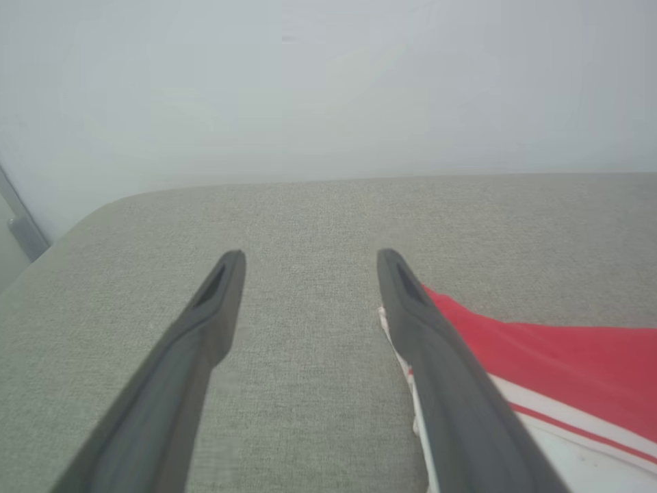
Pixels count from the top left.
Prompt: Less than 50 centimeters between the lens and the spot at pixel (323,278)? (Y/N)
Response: Y

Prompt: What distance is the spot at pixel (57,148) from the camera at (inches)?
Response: roughly 24.5 inches

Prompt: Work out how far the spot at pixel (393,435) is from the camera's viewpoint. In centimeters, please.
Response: roughly 19.4 centimeters

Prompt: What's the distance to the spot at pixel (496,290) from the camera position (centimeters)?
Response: roughly 26.8 centimeters

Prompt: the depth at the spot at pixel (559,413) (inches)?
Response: roughly 7.3 inches

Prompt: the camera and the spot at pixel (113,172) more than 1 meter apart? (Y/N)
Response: N

